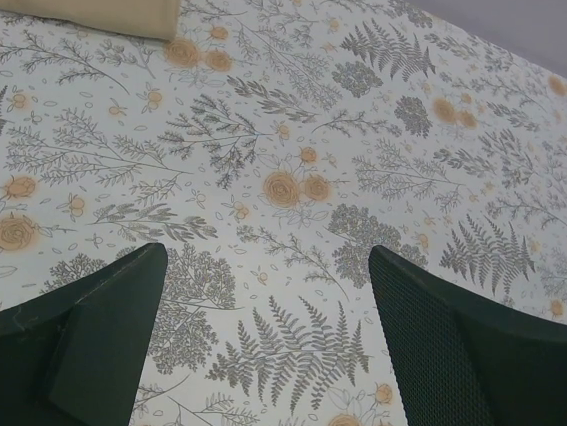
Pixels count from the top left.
I'm trying to figure out if point (x=520, y=334) or point (x=282, y=196) is closer to the camera. Which? Tell me briefly.

Should be point (x=520, y=334).

How far into the scene is point (x=432, y=284), counting from the camera? Tell me briefly.

The camera is 10.5 cm from point (x=432, y=284).

Assess if point (x=376, y=332) is at a larger distance from the camera than point (x=80, y=318). Yes or no?

Yes

Range to point (x=250, y=190)? Tell me briefly.

Maybe 38.9 cm.

For this image, determine the depth of point (x=52, y=79). Tell me briefly.

The camera is 34.7 cm from point (x=52, y=79).

How far is it from point (x=376, y=332) over to point (x=282, y=196)? Tell me briefly.

roughly 16.5 cm

I'd like to know the distance between point (x=80, y=318) and point (x=520, y=334). Tell me briefly.

Roughly 8.7 cm in a straight line.

